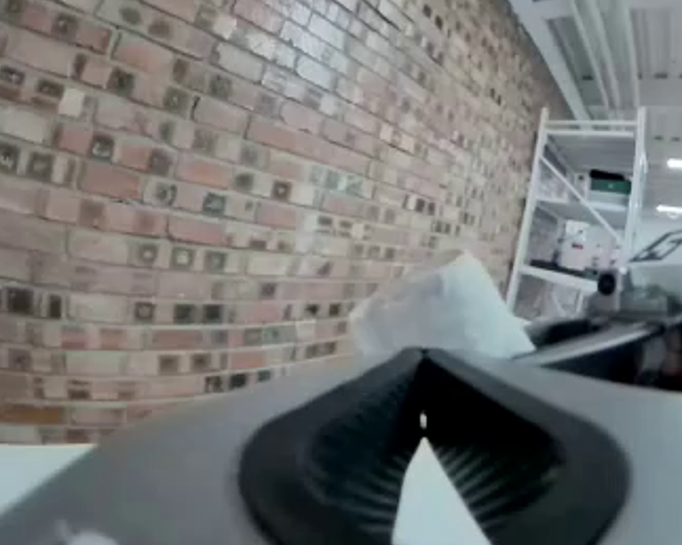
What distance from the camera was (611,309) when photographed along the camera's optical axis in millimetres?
188

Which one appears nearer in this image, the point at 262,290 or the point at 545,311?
the point at 262,290

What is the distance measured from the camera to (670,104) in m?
1.521

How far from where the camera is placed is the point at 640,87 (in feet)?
5.545

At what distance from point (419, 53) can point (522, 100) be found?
3.020 ft

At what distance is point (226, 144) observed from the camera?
63.8 cm

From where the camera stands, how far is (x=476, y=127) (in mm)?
1162

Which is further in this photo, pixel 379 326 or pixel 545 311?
pixel 545 311

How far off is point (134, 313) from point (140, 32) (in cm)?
54.3

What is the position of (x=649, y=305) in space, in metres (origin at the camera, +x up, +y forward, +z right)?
(-0.034, 0.150, 0.194)

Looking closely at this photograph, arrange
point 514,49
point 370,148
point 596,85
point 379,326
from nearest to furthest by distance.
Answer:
1. point 379,326
2. point 370,148
3. point 514,49
4. point 596,85

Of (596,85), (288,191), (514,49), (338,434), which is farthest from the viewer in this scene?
(596,85)

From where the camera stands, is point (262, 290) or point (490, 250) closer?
point (262, 290)

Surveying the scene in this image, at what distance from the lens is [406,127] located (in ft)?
3.041

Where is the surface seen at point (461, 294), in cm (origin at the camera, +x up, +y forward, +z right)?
(-1.2, 14.8, 5.8)

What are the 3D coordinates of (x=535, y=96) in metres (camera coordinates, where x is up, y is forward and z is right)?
(1.031, 1.465, 1.156)

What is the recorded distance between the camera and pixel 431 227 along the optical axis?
3.726 feet

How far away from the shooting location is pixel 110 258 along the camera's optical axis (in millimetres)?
575

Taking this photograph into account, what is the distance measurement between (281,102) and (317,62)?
5.89 inches

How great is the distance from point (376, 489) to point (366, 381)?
0.034 metres

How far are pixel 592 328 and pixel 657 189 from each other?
500.6cm

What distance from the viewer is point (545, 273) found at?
154.1 cm

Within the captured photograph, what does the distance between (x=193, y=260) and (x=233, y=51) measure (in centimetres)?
45.3
